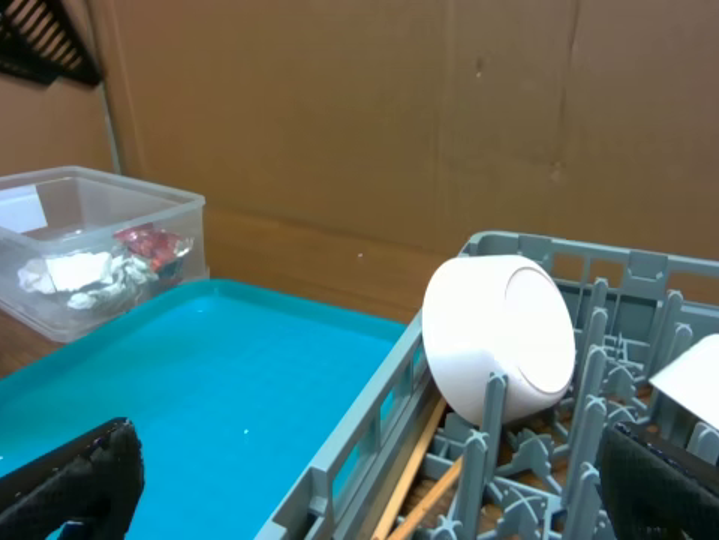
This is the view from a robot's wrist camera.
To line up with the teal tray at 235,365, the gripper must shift left.
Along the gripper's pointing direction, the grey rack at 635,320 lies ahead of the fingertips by 31.0cm.
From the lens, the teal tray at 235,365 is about 43.5cm away.
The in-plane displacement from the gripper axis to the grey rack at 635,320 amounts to 23.9cm to the right and 15.4cm down.
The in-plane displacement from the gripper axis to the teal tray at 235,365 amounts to 12.2cm to the left and 18.9cm down.
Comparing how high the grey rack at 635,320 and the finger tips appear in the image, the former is higher.
